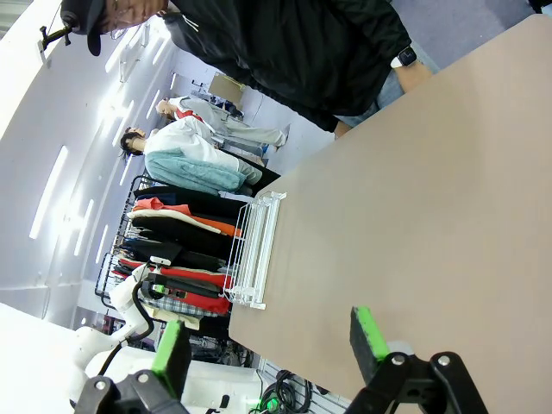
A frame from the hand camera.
Of point (323, 91) and point (361, 398), the lower depth value goes to point (361, 398).
In this image, the depth of point (105, 398) is roughly 82 millimeters.
Measured in 3D, the distance from point (105, 398) to point (361, 398) is 83 millimeters.
From point (91, 394) to point (323, 91) it is 644 millimeters.
The estimated depth of point (91, 394) from the camera is 81 millimeters.
